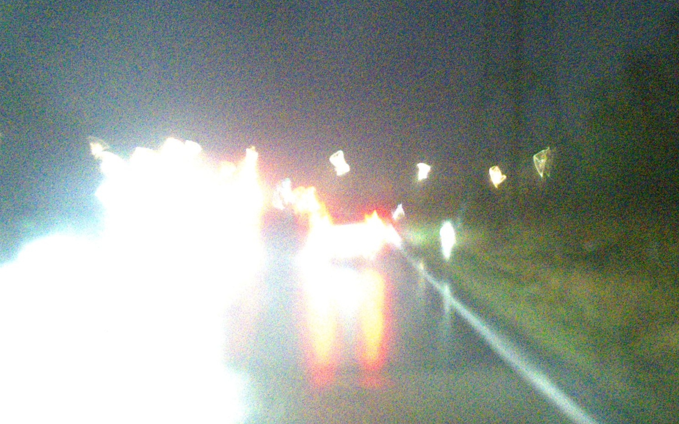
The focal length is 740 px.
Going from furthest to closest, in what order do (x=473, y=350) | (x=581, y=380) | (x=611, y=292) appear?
(x=611, y=292), (x=473, y=350), (x=581, y=380)

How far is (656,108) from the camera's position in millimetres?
19241

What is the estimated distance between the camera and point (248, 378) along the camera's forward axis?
671 cm

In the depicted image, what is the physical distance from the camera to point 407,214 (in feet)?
183

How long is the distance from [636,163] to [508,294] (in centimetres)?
1006

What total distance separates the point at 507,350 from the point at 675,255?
30.2ft

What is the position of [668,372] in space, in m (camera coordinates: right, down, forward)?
(3.18, 1.49, 7.02)

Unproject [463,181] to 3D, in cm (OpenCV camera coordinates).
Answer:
(798, -184, 4719)

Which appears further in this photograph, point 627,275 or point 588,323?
point 627,275

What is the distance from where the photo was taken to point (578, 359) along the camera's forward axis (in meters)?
7.67

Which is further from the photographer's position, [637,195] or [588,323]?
[637,195]

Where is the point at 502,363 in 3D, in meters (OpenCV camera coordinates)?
(1.66, 1.47, 7.48)

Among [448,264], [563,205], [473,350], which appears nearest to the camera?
[473,350]

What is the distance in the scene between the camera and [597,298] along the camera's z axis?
1255 cm

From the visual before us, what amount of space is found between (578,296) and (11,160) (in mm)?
28999

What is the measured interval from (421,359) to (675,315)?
5.23m

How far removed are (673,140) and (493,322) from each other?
11416 millimetres

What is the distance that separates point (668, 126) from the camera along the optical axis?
18.6m

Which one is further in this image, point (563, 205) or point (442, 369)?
point (563, 205)

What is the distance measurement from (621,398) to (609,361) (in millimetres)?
1267

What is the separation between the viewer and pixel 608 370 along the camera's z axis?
7.10m

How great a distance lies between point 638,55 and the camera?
157 ft

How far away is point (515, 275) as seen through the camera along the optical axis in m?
16.7
